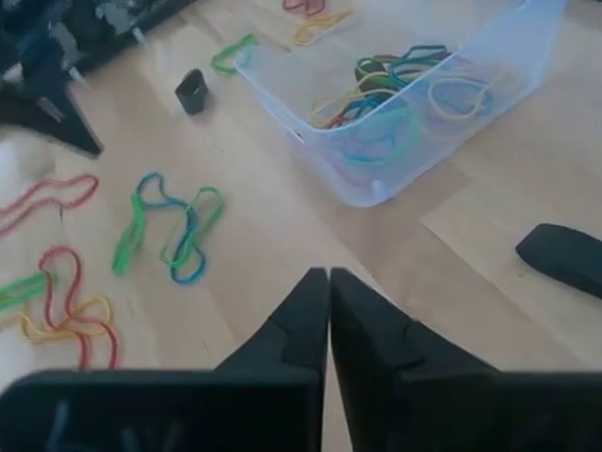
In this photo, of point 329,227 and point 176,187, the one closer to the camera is point 329,227.
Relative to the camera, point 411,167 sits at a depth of 28 cm.
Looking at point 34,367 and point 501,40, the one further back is point 34,367.
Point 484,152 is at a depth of 28 cm.
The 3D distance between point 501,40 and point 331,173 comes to 13 cm.
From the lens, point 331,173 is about 29 cm away.
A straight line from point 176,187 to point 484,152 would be 25 cm long.
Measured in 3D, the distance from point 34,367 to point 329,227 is 24 cm.
